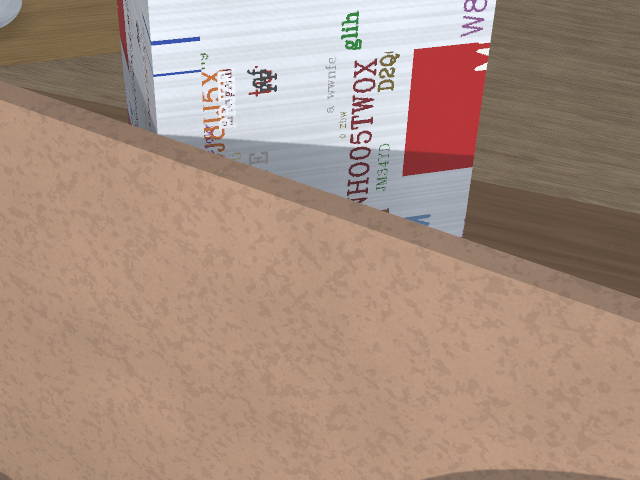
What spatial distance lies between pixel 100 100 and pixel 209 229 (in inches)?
69.83

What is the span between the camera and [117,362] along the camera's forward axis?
0.269 meters

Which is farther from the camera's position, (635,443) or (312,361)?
(312,361)

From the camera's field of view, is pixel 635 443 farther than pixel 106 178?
No

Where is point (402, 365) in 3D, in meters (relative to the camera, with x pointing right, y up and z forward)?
(0.016, -0.025, 0.222)

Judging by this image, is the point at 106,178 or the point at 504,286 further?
the point at 106,178

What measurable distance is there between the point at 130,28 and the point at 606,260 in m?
0.272

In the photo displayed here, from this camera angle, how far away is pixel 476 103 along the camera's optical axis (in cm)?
24.4

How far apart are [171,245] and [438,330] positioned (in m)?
0.061

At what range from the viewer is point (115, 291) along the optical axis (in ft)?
0.833

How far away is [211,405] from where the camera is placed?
0.855 ft

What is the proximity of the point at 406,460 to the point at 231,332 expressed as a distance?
0.152 feet

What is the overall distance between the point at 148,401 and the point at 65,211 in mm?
55

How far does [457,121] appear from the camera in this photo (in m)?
0.245

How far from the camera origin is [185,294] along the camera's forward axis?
0.794 ft

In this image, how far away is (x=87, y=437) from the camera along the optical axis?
0.296m

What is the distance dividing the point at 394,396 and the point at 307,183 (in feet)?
0.167

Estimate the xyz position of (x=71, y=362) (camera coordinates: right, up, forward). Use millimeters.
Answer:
(-62, -31, 279)

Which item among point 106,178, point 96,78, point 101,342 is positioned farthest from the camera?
point 96,78

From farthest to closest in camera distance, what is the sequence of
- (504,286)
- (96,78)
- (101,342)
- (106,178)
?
(96,78), (101,342), (106,178), (504,286)

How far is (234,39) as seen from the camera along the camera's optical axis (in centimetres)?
21.8

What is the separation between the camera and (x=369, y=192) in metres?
0.251

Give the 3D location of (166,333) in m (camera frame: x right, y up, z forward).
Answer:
(-0.035, -0.021, 0.253)
